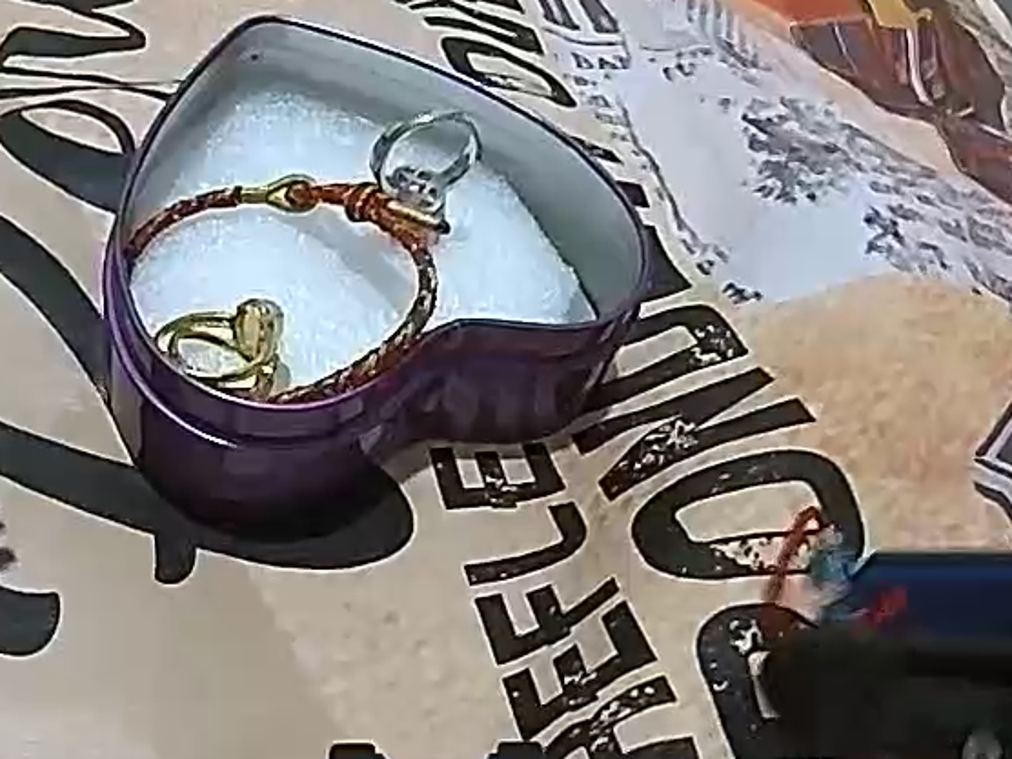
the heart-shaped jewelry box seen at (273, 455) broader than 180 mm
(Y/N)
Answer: N
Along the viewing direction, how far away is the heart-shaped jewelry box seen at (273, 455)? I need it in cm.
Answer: ~18.5 cm
